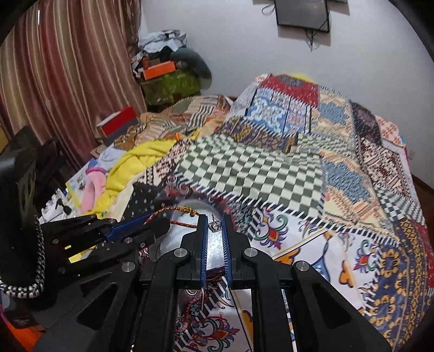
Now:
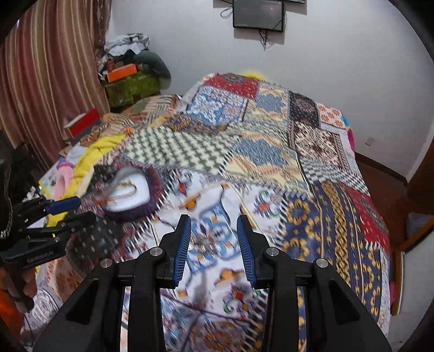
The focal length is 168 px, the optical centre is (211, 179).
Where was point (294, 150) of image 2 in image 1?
[367, 174]
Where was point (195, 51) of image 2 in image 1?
[237, 50]
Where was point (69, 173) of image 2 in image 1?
[101, 179]
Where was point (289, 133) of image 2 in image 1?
[357, 151]
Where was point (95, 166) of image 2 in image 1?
[135, 184]
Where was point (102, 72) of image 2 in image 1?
[137, 69]
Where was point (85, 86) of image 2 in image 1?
[119, 84]
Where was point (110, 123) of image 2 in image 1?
[149, 123]
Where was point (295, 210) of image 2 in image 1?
[387, 261]
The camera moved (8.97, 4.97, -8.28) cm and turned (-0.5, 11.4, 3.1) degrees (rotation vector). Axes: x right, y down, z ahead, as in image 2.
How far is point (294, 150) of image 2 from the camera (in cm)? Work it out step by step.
Match in image 1: (367, 174)
Lens distortion: too large to triangulate
Estimated depth ≈ 45.7 cm
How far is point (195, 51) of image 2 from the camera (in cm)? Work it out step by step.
Match in image 1: (237, 50)
Lens distortion: too large to triangulate
Estimated depth ≈ 122.0 cm
